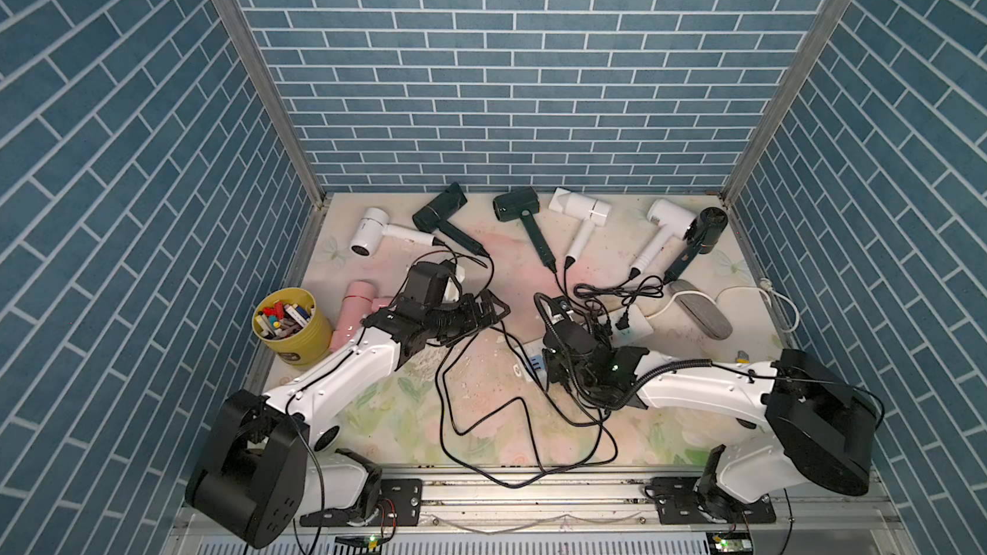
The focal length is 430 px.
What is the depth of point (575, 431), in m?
0.834
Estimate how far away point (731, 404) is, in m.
0.492
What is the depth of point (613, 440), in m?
0.823
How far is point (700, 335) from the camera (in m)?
0.966
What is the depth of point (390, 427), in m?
0.839
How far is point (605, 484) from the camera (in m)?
0.787
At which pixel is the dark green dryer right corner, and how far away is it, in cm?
(702, 234), 106.8 cm
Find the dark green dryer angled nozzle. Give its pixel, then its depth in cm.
(435, 216), 111.4 cm
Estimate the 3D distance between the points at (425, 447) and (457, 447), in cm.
6.2
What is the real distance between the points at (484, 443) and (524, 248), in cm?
47.3
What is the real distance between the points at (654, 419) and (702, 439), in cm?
9.3
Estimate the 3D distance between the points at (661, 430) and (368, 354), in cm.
59.5
